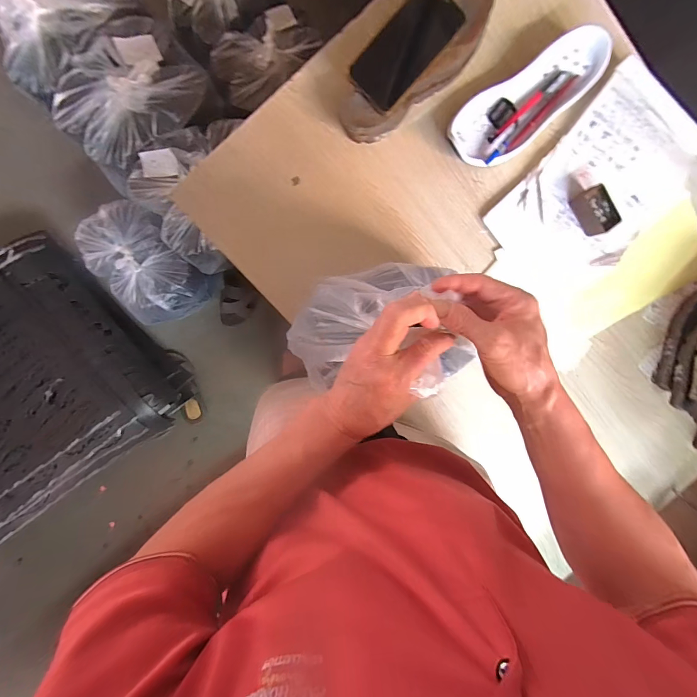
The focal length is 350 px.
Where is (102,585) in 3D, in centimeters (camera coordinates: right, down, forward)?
(-18.3, 17.6, 26.0)

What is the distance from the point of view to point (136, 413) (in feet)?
3.524

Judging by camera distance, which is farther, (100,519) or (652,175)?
(100,519)

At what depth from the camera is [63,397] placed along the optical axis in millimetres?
1020

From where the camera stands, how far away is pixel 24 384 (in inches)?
40.09

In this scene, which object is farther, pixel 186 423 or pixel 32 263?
pixel 186 423

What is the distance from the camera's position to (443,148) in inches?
21.09

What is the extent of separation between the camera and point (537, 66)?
512mm

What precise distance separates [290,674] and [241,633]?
5.8 centimetres

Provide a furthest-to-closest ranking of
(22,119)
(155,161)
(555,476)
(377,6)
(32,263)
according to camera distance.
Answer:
(22,119) → (32,263) → (155,161) → (377,6) → (555,476)

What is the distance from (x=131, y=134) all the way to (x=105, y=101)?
7.3cm

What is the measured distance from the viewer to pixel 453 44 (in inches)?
18.42

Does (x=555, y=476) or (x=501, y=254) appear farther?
(x=501, y=254)

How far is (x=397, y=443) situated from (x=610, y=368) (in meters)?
0.460

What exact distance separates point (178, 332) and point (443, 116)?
1.038 meters

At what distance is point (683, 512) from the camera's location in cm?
62.9

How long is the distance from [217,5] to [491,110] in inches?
32.67

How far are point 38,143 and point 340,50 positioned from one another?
125.3 centimetres

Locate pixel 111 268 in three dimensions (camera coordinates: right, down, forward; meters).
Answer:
(-0.647, -0.219, 0.956)

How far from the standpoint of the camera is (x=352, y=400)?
31.4cm

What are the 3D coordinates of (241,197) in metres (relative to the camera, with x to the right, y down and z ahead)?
(-0.154, -0.216, 0.502)

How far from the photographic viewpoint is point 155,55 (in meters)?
0.691

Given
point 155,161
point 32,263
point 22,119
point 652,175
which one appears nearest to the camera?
point 652,175
